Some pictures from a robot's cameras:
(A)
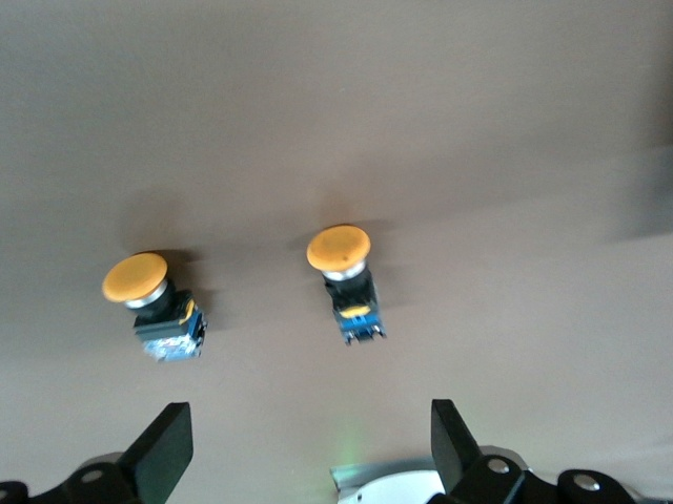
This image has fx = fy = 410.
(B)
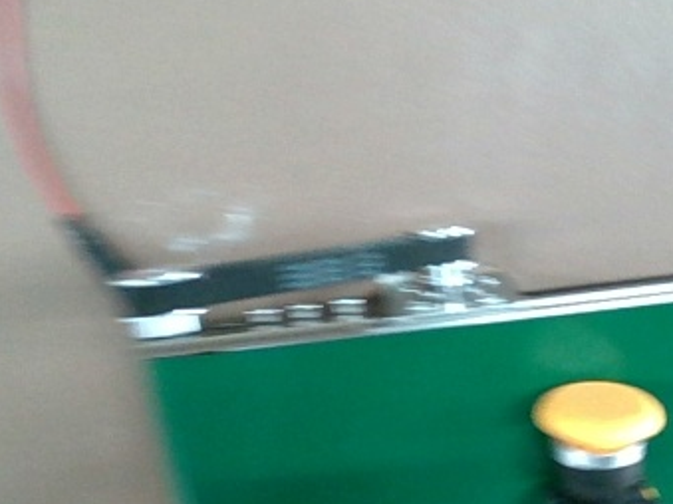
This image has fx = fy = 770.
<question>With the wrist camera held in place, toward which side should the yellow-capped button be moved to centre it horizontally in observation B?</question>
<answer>Left</answer>
